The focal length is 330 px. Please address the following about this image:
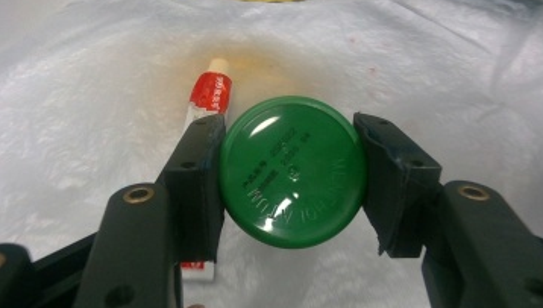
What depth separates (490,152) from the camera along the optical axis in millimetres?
191

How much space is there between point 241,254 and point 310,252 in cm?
3.0

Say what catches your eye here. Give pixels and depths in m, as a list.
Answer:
- round green lid [293, 169]: 0.082 m

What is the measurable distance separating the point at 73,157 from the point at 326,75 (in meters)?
0.162

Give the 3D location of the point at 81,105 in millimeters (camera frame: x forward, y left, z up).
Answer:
(195, 113, 29)

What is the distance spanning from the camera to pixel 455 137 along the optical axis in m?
0.197

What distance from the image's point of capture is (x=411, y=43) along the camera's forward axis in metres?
0.260

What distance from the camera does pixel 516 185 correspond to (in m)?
0.177

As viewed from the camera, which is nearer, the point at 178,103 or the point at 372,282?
the point at 372,282

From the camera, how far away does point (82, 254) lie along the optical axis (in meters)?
0.062

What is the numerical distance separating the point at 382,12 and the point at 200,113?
0.200 meters

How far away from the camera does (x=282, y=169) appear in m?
0.082

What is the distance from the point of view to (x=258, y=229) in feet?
0.269

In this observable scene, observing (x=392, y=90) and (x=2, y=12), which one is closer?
(x=392, y=90)

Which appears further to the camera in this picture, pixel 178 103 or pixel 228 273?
pixel 178 103

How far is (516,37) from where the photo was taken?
0.848ft

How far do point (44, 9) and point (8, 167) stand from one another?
0.157m

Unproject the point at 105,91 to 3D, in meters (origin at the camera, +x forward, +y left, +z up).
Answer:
(0.203, 0.102, 0.038)
